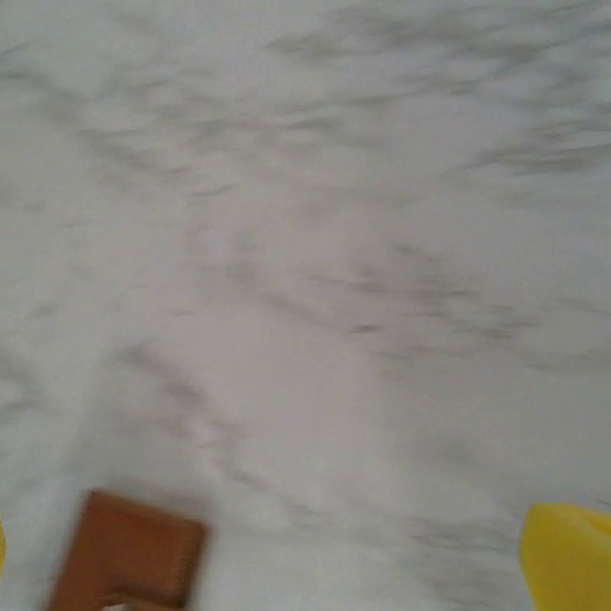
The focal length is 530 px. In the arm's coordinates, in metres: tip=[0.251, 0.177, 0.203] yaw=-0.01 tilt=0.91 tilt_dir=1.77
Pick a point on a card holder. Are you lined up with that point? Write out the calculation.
Card holder: pixel (126, 568)
Spot straight below the gripper: (357, 561)
Offset right in the picture ≈ -0.116 m
Offset up in the picture ≈ -0.004 m
Picture right, in the arm's axes = (cos(yaw), sin(yaw)) = (cos(-0.01), sin(-0.01)) = (1.000, -0.010)
Picture up, in the arm's axes = (-sin(yaw), cos(yaw)) = (0.010, 1.000)
Move = offset right * picture right + offset up * picture up = -0.116 * (1.000, -0.010) + (-0.004) * (0.010, 1.000) = (-0.116, -0.003) m
New position = tip + move = (0.251, 0.177) + (-0.116, -0.003) = (0.135, 0.174) m
Length of the move = sqrt((-0.116)^2 + (-0.003)^2) = 0.116 m
Lined up (within 0.02 m)? 0.116 >= 0.02, so no
